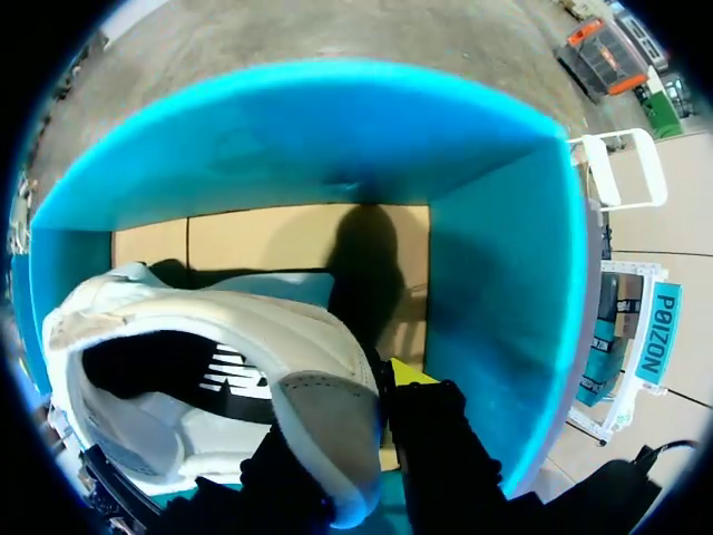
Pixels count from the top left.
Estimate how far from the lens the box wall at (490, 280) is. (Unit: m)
0.106 meters
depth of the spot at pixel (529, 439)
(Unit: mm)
63 millimeters
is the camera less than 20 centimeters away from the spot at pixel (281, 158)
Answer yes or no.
yes
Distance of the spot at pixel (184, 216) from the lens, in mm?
151 millimeters
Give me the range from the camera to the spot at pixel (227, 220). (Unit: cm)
16.3 centimeters
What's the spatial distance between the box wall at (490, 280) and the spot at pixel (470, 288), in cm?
2.1 centimeters
